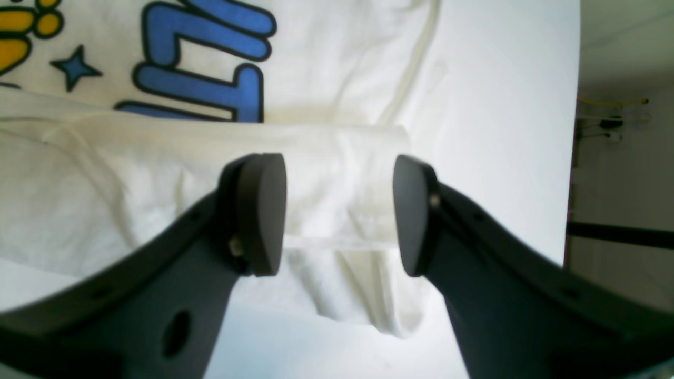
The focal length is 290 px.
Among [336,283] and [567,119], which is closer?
[336,283]

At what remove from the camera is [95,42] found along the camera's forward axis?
16.1 centimetres

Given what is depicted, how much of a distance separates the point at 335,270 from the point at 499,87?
22.5 centimetres

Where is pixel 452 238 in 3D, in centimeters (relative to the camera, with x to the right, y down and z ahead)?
(3.0, 1.3, 7.7)

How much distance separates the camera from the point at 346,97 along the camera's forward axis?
0.702 feet

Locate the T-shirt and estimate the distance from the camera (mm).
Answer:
(131, 200), 151 mm

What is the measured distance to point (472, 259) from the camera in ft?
0.23

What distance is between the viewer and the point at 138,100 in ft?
0.55

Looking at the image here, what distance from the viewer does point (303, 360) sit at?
0.20 m

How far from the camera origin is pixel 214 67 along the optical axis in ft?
0.59

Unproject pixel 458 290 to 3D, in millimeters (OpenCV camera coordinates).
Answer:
(32, 27, 77)

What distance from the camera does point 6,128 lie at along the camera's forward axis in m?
0.14

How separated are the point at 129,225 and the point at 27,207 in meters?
0.05

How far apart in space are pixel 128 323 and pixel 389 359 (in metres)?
0.21

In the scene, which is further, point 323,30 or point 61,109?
point 323,30

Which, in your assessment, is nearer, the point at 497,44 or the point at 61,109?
the point at 61,109

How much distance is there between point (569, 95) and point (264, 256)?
1.164 feet

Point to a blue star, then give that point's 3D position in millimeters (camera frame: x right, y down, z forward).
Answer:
(76, 68), at (-146, -68, 158)

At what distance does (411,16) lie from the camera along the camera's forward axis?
0.796ft
